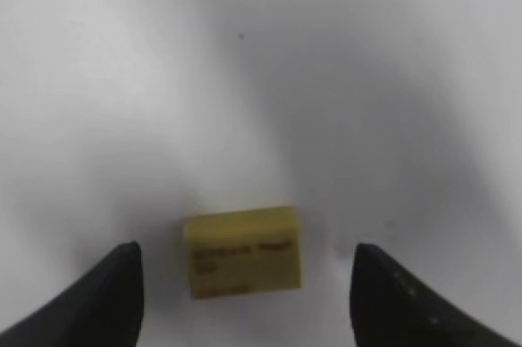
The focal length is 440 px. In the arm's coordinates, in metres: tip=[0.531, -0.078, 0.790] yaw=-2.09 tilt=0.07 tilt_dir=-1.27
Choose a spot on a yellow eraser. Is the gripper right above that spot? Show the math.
Yellow eraser: at (245, 251)
Going straight down, the gripper lands at: (244, 279)
Error right in the image: about 0.000 m
Error up in the image: about 0.008 m
Image right, in the arm's axes = (cos(yaw), sin(yaw)) = (cos(-2.09), sin(-2.09)) = (-0.496, -0.868)
Image up, in the arm's axes = (-sin(yaw), cos(yaw)) = (0.868, -0.496)
Move = error right * image right + error up * image up = 0.000 * (-0.496, -0.868) + 0.008 * (0.868, -0.496) = (0.007, -0.004) m
New position = tip + move = (0.531, -0.078) + (0.007, -0.004) = (0.538, -0.082) m
Length of the move = sqrt(0.007^2 + (-0.004)^2) = 0.008 m
Lined up (within 0.02 m)? 0.008 < 0.02, so yes
